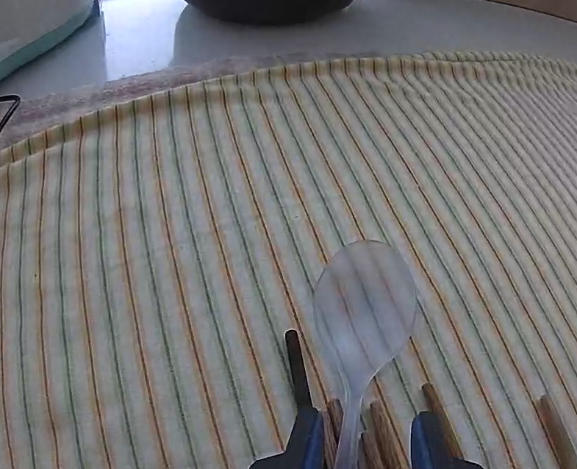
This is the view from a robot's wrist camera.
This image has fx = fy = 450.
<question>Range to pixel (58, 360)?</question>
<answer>5.5 in</answer>
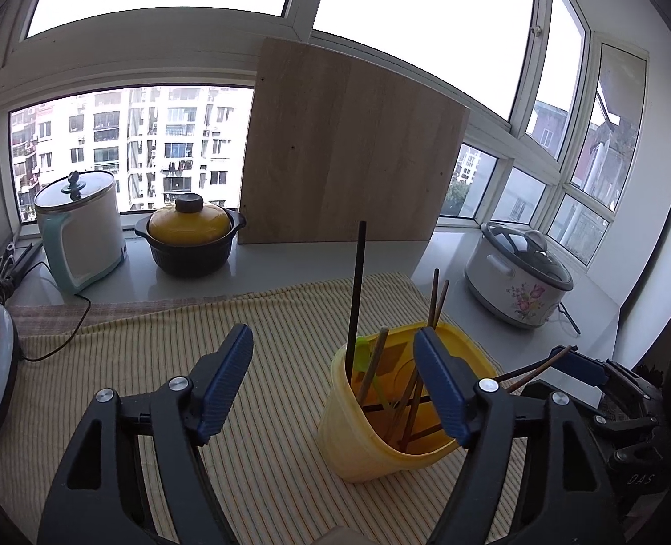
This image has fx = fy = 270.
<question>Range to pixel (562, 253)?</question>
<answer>51.4 in</answer>
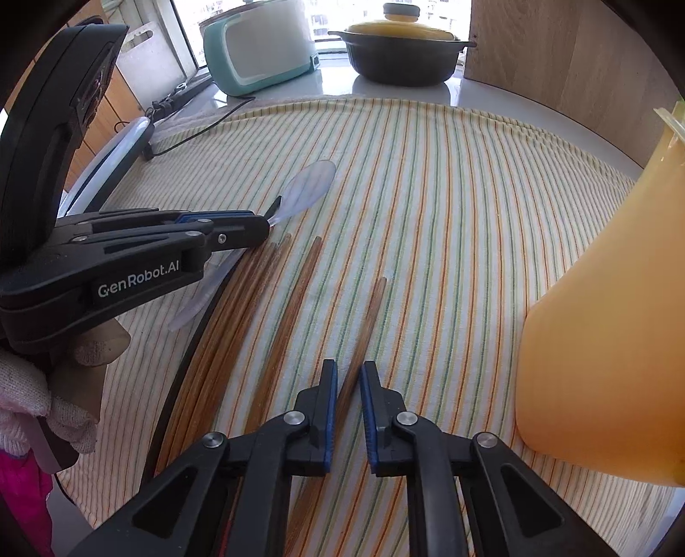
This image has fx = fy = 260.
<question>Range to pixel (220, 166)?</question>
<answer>8.0 in</answer>
